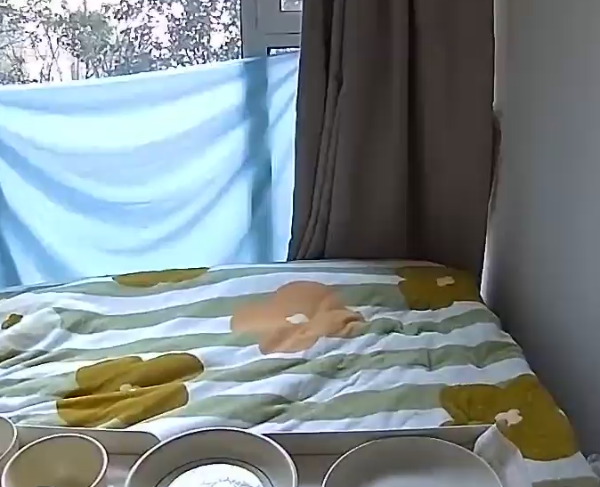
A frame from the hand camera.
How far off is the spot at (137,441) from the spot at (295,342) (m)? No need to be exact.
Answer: 0.60 m
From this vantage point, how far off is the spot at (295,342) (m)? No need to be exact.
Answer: 1.13 m
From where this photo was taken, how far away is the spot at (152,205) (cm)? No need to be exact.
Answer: 168 cm
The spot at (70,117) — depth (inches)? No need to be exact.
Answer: 62 in
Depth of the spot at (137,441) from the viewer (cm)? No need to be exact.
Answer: 55 cm
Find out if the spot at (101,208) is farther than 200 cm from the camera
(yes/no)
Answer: no
